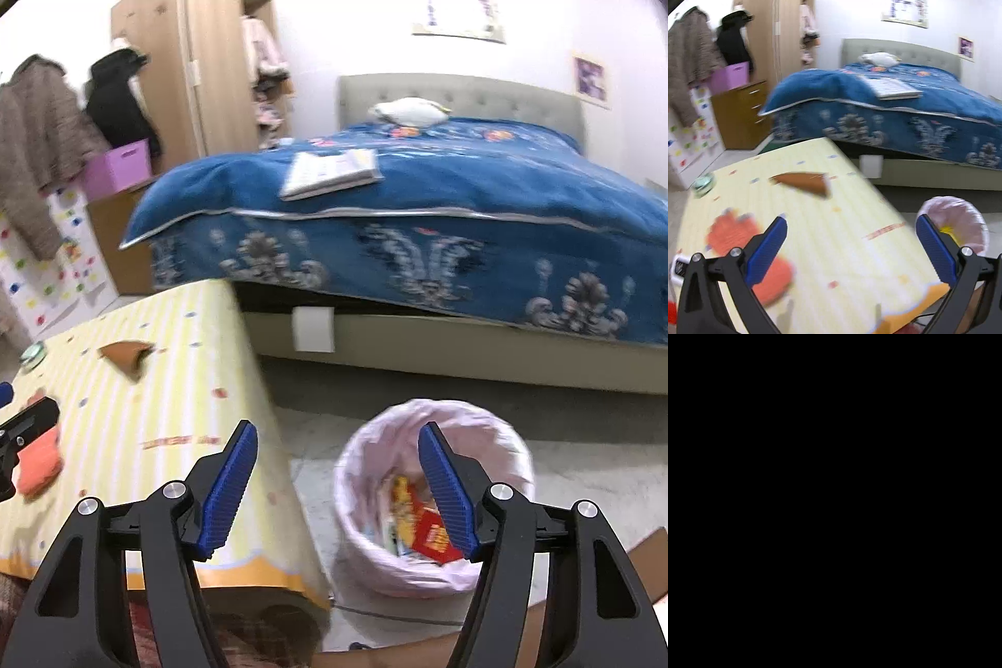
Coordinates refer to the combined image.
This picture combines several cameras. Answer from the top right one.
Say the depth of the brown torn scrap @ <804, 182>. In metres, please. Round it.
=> Roughly 0.31 metres from the viewpoint.
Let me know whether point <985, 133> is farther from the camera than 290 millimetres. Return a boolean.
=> True
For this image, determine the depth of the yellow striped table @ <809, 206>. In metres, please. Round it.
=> Roughly 0.27 metres from the viewpoint.
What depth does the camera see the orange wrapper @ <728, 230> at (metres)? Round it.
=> 0.22 metres.
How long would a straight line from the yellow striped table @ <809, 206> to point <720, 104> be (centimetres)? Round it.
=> Roughly 146 centimetres in a straight line.
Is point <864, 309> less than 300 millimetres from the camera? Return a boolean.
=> True
